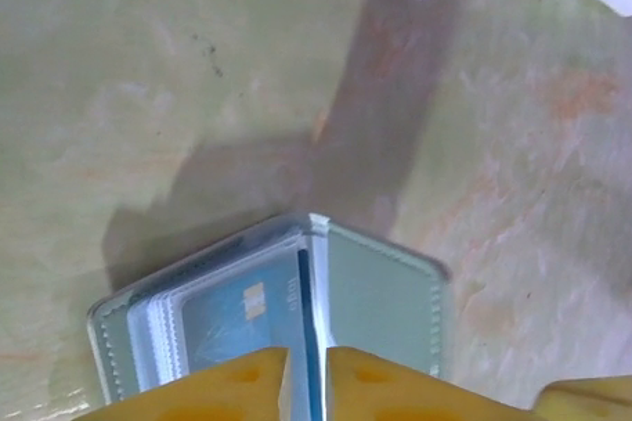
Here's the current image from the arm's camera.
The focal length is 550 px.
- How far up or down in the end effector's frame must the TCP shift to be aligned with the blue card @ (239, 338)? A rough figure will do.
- Shift 6 centimetres down.
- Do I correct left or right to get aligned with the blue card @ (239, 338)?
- Confirmed: left.
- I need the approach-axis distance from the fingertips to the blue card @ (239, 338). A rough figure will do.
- I'd say 6 centimetres.
